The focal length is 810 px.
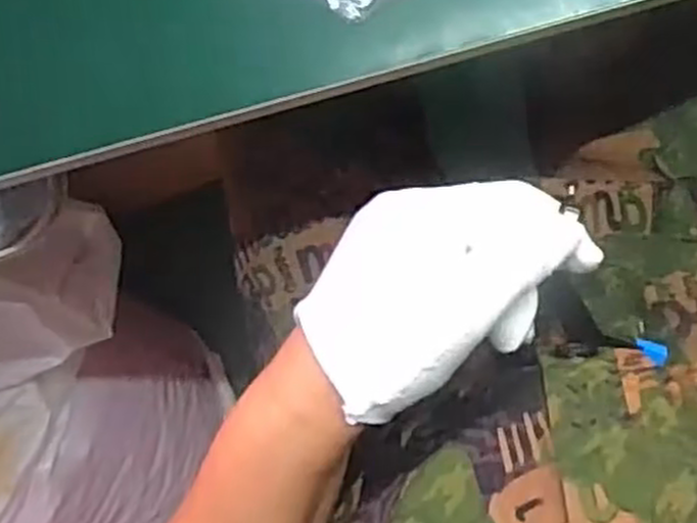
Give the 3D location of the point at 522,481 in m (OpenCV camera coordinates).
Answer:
(0.060, 0.073, 0.285)

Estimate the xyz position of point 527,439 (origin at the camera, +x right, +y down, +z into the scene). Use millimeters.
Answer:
(64, 61, 293)

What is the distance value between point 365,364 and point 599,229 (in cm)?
21.5

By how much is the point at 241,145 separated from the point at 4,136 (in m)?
0.16

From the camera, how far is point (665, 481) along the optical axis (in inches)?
10.28

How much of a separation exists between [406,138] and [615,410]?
357 mm

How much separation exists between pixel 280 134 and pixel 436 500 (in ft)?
1.06

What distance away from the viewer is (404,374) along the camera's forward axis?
312 mm

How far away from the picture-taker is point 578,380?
11.61 inches

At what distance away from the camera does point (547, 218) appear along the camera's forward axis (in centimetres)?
32.4

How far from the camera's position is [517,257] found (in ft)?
1.04

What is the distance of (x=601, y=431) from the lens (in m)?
0.28

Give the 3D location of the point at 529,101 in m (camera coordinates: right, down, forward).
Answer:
(0.140, -0.122, 0.602)

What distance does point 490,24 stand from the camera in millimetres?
348

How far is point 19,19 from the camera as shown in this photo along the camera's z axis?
0.45 m

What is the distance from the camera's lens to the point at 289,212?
22.85 inches
